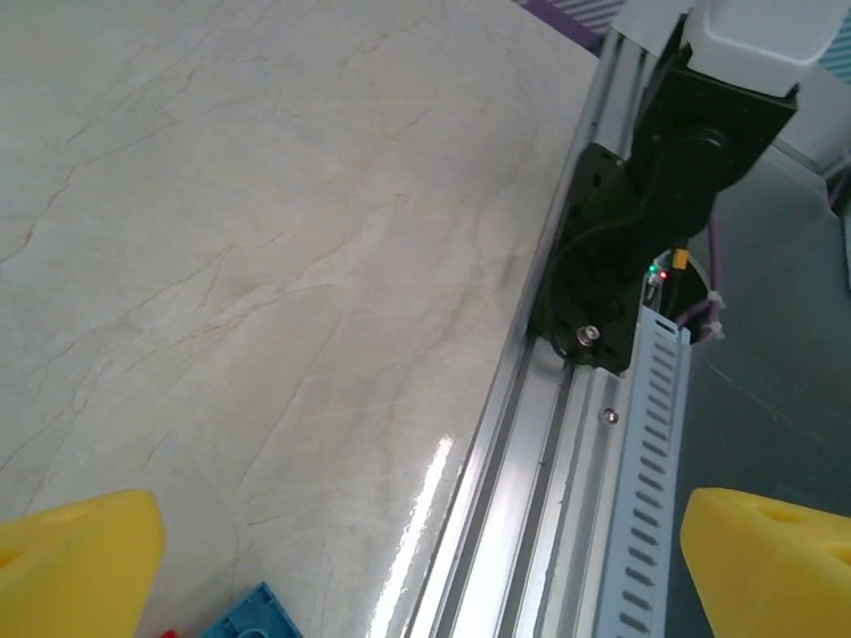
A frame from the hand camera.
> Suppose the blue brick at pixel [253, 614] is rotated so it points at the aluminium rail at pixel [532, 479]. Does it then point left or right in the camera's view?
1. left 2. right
2.
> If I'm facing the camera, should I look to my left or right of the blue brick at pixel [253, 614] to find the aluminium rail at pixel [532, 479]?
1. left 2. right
1.
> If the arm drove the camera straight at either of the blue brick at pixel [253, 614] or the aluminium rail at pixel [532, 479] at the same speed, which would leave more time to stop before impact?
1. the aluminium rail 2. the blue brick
1.
